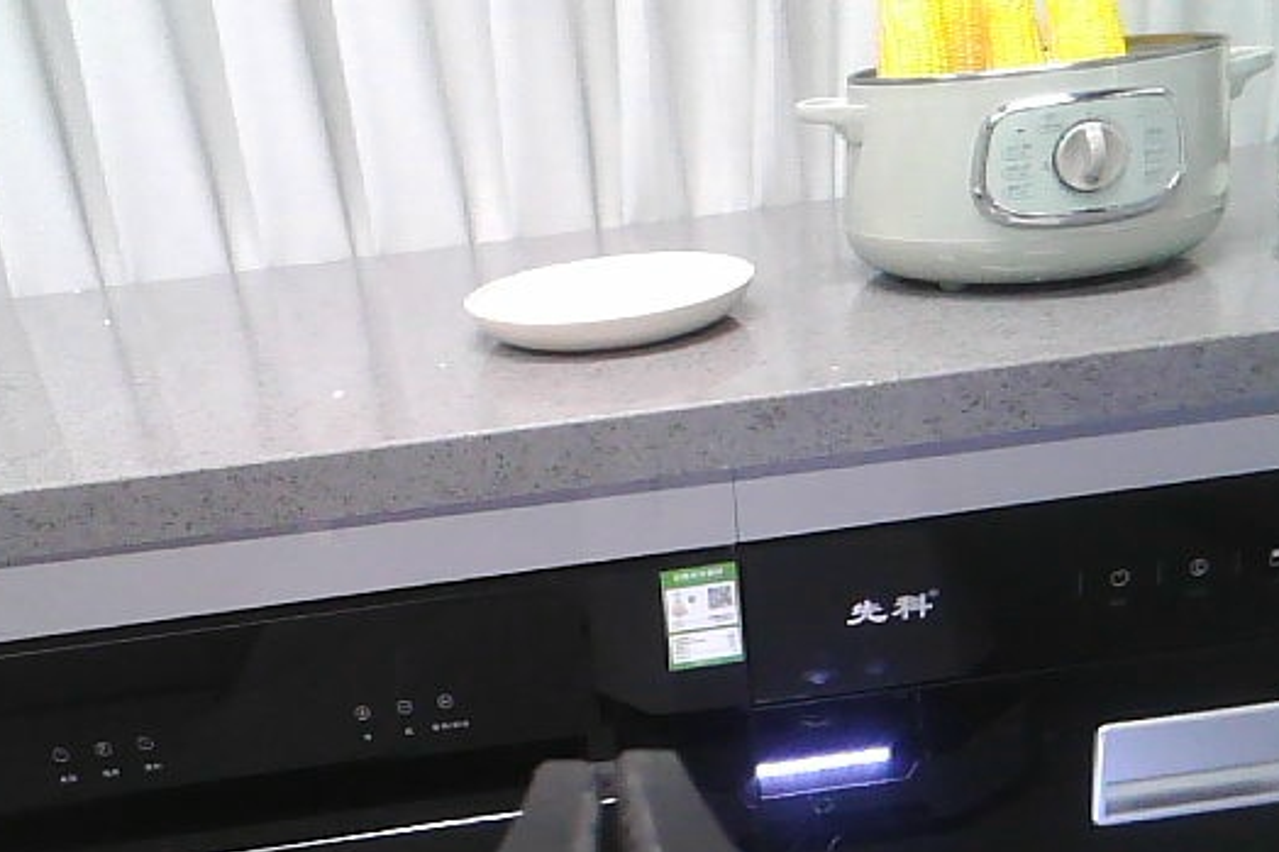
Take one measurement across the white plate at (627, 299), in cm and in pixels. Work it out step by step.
True size ≈ 17.2 cm
Edge pixels: (476, 319), (747, 285)
Size in the image = sqrt((747 - 476)^2 + (319 - 285)^2) = 273 px
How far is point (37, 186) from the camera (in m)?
1.19
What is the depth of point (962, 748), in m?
0.75
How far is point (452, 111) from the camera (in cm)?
120.1
